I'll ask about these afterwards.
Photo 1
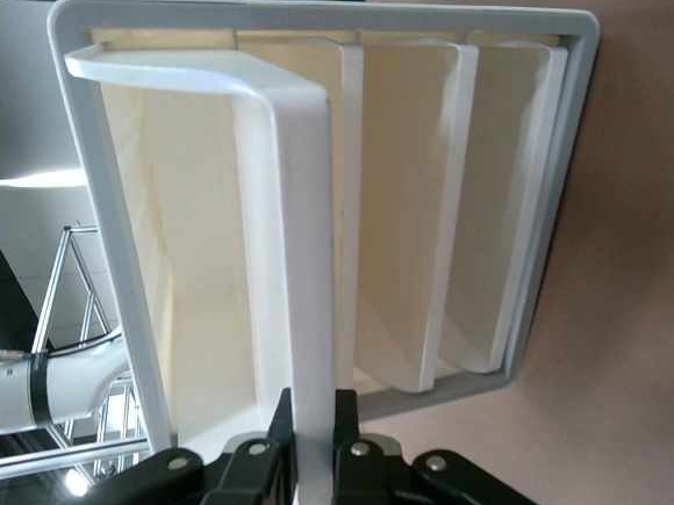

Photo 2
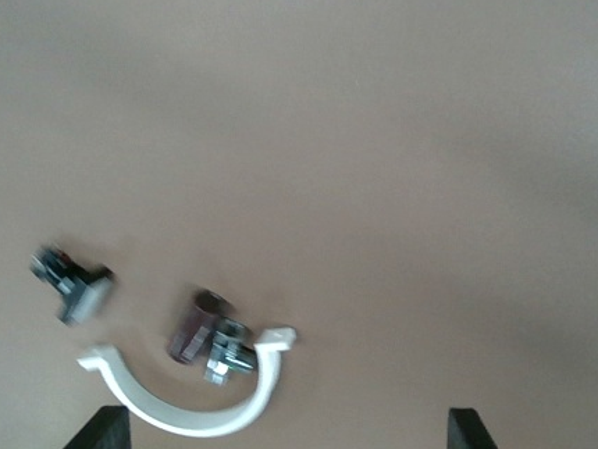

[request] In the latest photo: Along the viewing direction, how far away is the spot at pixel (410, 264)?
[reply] Approximately 16.4 inches.
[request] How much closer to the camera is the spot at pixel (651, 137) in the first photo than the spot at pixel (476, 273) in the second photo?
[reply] 6.5 inches.
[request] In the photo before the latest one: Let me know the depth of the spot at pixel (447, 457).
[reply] Approximately 4.3 inches.
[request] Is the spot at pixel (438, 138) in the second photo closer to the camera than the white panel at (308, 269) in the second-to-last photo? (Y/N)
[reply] N.
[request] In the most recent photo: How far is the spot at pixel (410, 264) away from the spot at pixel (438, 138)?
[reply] Approximately 3.9 inches.
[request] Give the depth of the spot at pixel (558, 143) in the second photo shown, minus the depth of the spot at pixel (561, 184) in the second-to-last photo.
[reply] 2.4 inches.
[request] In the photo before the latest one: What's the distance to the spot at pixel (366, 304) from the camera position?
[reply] Approximately 12.5 inches.
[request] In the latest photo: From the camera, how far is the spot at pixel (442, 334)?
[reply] Approximately 16.9 inches.
